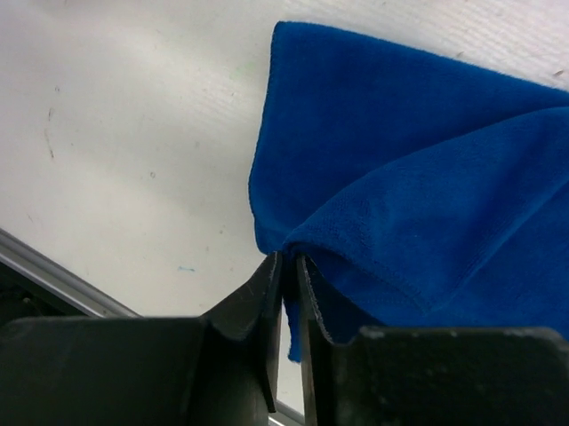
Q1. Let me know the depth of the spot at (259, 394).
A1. approximately 7.6 cm

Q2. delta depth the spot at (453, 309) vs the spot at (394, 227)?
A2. approximately 3.1 cm

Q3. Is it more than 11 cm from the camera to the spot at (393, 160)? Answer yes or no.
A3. yes

